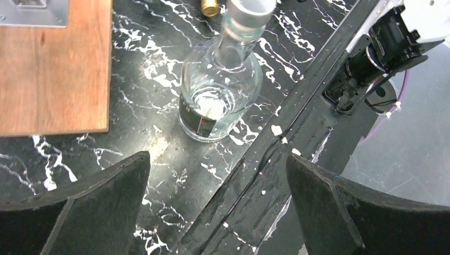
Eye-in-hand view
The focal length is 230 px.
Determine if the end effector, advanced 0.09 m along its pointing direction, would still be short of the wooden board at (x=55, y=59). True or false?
true

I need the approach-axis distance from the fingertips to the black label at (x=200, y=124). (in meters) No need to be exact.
0.10 m

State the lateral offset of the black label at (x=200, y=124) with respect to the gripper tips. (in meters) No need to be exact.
left by 0.02 m

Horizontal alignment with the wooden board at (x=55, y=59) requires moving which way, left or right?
left

